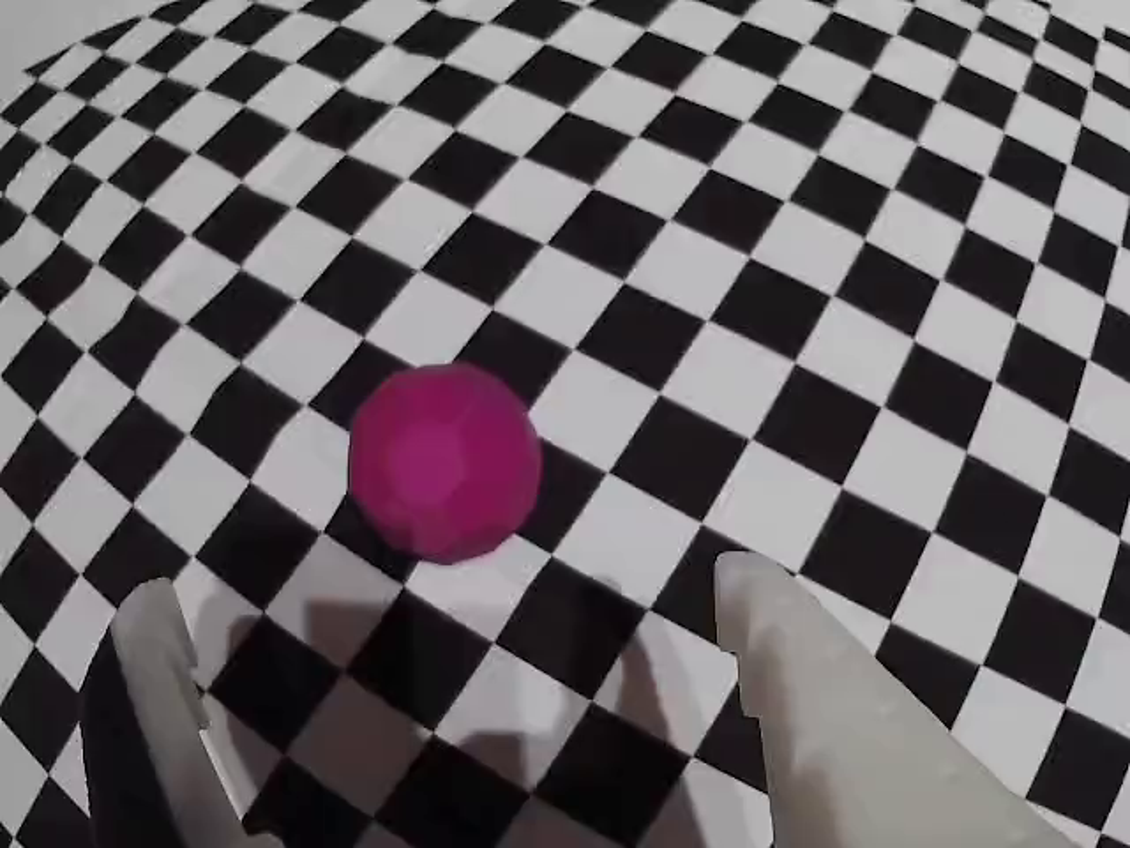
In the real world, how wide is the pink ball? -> 3.2 cm
